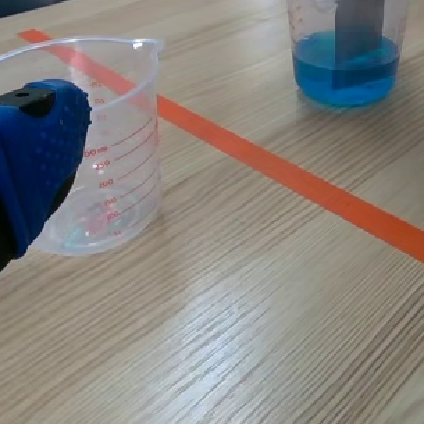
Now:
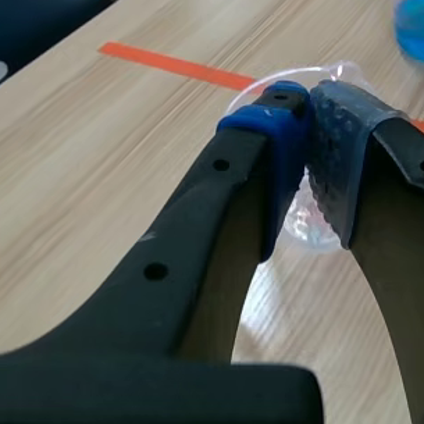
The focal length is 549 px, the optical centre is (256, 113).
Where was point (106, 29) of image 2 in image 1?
[40, 19]
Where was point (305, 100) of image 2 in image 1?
on the gripper
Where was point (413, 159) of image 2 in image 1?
on the gripper
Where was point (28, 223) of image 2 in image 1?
out of view
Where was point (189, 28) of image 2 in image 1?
[112, 32]
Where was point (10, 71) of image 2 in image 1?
out of view
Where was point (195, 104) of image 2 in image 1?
hidden
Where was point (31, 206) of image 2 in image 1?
out of view
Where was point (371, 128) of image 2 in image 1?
on the gripper
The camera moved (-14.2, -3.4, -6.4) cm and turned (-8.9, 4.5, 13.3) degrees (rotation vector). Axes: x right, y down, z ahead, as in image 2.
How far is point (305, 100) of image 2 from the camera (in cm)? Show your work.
In image 1: it moves with the camera, so can't triangulate
Depth ≈ 10.5 cm
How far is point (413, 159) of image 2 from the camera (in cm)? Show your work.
In image 1: it moves with the camera, so can't triangulate
Depth ≈ 8.0 cm
